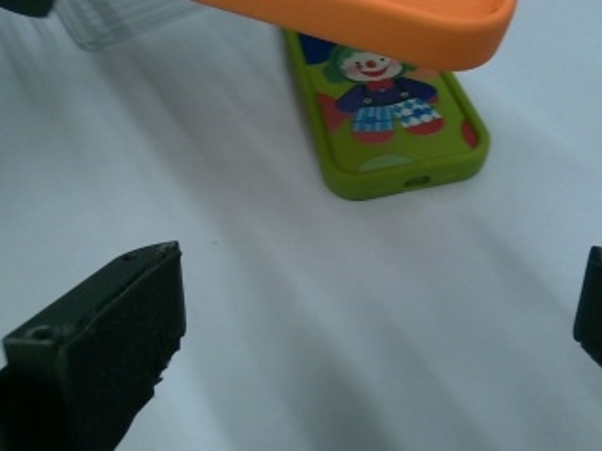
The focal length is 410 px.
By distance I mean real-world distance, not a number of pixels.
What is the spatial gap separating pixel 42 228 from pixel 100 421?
5.73 inches

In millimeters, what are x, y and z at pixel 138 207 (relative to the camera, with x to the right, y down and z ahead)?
(-69, -8, 183)

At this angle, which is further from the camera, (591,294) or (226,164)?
(226,164)

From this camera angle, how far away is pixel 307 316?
0.493ft

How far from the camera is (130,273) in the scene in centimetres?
7.2

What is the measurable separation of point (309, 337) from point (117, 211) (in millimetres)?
100

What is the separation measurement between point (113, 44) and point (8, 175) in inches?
3.85

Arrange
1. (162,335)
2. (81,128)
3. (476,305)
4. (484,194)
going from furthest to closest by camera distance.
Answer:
(81,128) > (484,194) > (476,305) > (162,335)

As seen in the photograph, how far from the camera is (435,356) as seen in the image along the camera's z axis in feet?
0.45

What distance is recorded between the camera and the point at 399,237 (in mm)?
163

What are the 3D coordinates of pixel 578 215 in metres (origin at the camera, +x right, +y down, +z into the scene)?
(0.116, -0.004, 0.161)

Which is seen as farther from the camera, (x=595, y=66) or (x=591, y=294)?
(x=595, y=66)

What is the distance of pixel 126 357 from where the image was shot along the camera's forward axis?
6.9 centimetres

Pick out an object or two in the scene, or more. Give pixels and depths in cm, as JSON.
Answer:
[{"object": "green phone case", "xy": [382, 123], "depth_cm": 18.1}]

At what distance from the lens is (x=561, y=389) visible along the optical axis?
128mm

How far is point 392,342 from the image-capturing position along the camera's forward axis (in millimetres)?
142

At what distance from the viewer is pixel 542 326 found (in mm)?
139

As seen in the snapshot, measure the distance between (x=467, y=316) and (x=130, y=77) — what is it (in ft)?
0.68
